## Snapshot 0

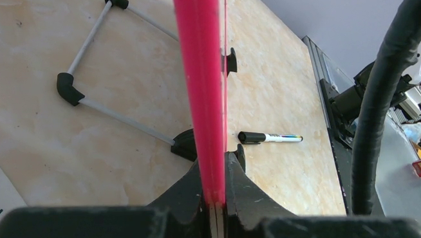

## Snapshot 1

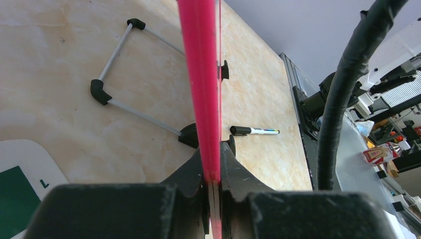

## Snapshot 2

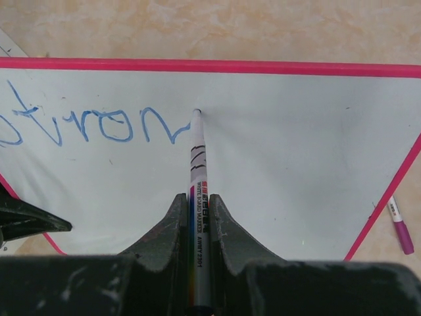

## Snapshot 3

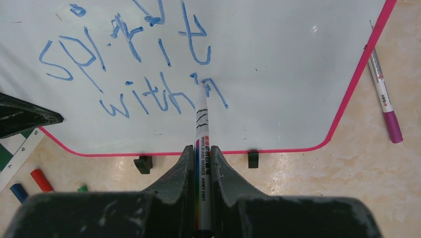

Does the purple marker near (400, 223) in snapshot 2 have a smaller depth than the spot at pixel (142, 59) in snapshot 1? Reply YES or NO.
NO
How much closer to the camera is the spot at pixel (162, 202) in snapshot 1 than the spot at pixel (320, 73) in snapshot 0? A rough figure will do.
0.67 m
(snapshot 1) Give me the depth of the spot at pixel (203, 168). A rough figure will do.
0.08 m
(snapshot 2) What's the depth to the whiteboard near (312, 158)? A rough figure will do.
0.20 m
